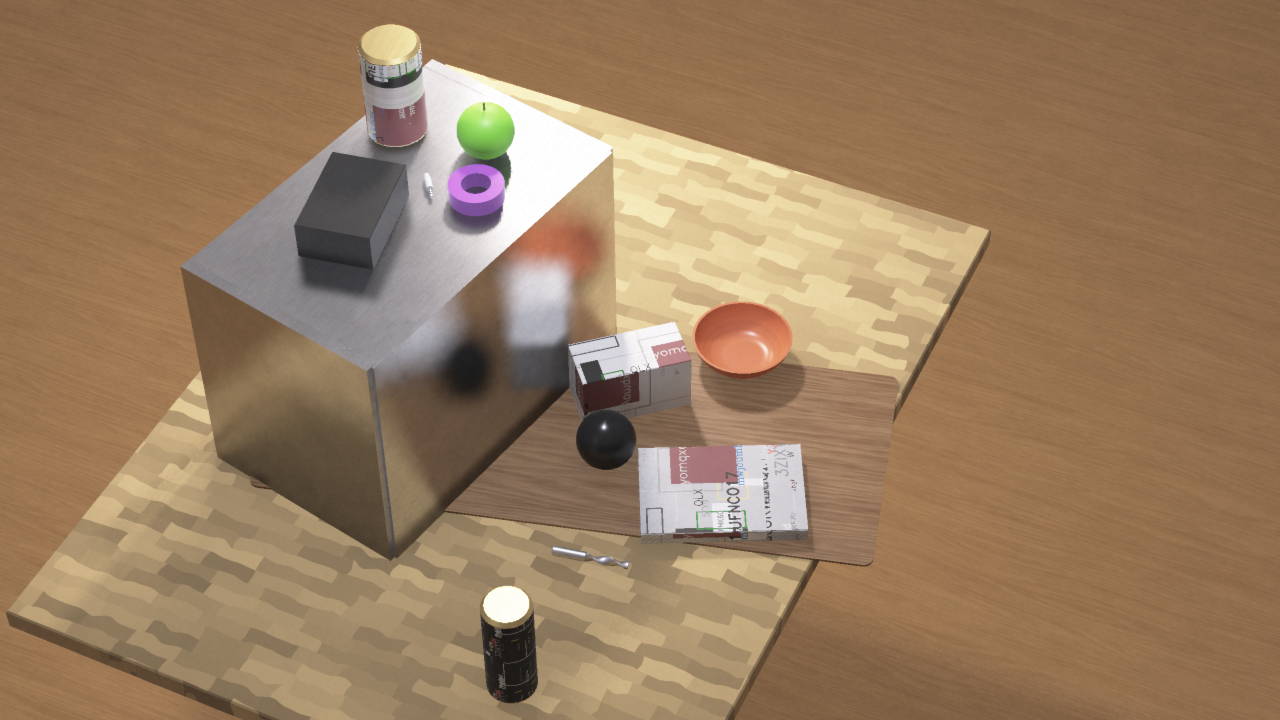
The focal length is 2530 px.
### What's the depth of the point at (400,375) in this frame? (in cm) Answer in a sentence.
The depth is 255 cm.

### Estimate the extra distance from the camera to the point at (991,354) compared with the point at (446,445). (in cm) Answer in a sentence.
I'd say 131 cm.

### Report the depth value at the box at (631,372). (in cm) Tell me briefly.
280 cm from the camera.

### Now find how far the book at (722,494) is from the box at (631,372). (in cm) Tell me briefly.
Somewhere around 17 cm.

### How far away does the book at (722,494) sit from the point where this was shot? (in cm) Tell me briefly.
Looks like 275 cm.

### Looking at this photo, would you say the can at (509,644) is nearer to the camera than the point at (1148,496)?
yes

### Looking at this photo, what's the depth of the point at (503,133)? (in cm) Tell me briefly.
268 cm from the camera.

